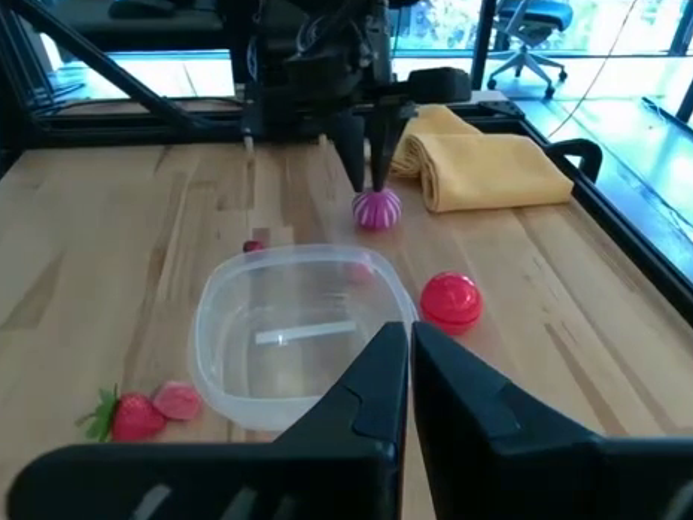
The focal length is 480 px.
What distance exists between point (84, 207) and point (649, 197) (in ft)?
8.722

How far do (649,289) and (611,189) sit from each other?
2318mm

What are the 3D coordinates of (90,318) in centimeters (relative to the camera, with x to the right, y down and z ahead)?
(-22.8, 5.2, 44.0)

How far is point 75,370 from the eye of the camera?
0.395 m

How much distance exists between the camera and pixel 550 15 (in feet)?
10.593

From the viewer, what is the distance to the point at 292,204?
1.948 ft

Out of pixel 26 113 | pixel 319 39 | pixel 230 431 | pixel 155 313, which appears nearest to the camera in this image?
pixel 230 431

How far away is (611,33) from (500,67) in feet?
2.761

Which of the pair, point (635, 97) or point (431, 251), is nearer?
point (431, 251)

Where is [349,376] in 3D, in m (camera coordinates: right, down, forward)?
(0.001, 0.019, 0.077)

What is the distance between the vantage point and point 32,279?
18.88 inches

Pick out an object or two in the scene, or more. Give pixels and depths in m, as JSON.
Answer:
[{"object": "table", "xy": [596, 333], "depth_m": 0.434}]

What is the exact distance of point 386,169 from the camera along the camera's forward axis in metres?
0.483

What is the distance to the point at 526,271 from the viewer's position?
0.502m

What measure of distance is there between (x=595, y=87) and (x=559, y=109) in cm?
50.3

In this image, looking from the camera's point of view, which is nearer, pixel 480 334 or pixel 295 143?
pixel 480 334

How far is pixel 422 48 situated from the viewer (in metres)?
3.394

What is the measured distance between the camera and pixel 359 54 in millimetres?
392
